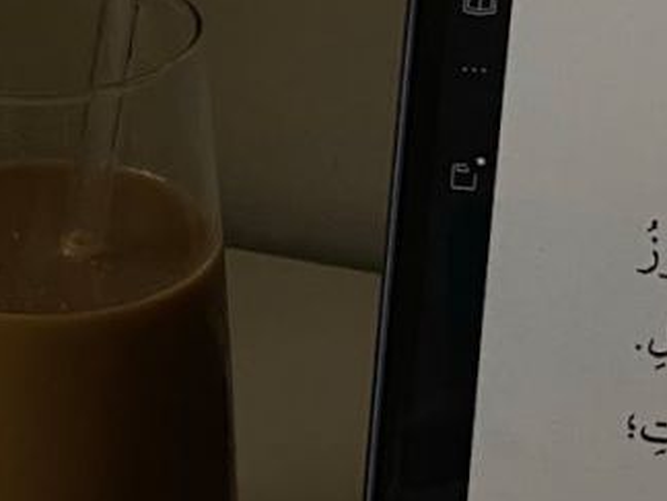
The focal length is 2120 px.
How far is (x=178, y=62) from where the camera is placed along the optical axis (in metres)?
0.59

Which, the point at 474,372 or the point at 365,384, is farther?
the point at 365,384

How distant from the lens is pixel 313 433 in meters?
0.78

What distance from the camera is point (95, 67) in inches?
23.9

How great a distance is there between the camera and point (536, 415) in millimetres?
527

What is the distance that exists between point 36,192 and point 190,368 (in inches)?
2.6

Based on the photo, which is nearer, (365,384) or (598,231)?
(598,231)

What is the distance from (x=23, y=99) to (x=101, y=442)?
10 cm

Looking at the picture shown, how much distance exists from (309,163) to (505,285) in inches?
15.0

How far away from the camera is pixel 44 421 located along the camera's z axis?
57 cm

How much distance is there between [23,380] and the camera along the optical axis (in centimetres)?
57

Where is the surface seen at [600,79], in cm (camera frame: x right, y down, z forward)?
(6, -4, 52)

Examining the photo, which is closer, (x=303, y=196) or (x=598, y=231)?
(x=598, y=231)

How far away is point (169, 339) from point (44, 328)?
0.12 ft

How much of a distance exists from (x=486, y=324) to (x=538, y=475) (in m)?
0.04

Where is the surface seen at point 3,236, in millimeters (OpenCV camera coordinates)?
(-91, -4, 583)

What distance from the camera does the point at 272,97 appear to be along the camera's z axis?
2.92 ft

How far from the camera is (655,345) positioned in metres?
0.52

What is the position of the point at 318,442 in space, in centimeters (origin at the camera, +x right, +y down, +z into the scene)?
(-1, 7, 78)

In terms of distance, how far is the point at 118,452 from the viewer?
22.9 inches

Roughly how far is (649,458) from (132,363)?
0.46 feet
